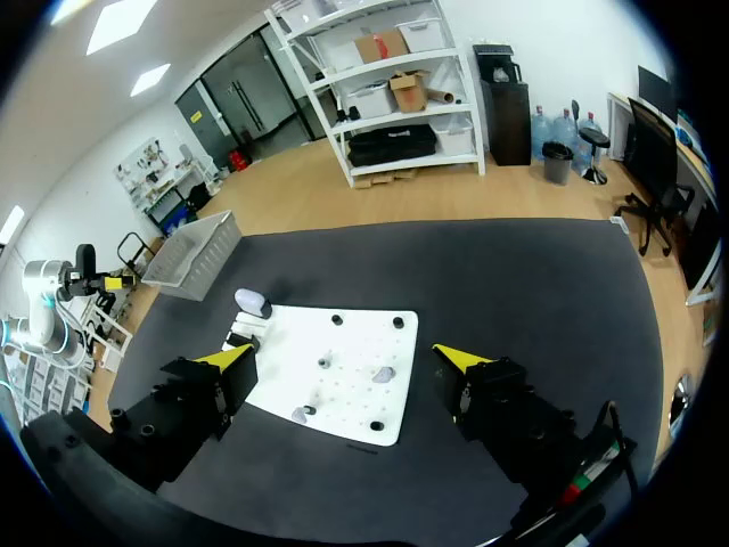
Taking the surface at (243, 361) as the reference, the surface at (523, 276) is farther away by 16.7 cm.
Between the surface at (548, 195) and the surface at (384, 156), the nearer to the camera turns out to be the surface at (548, 195).
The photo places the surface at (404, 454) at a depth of 18.1 cm.
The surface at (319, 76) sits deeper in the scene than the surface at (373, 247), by 209.0 cm.
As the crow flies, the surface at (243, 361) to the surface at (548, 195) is 190.6 cm.
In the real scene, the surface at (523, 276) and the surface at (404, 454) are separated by 25.4 cm, point to point.
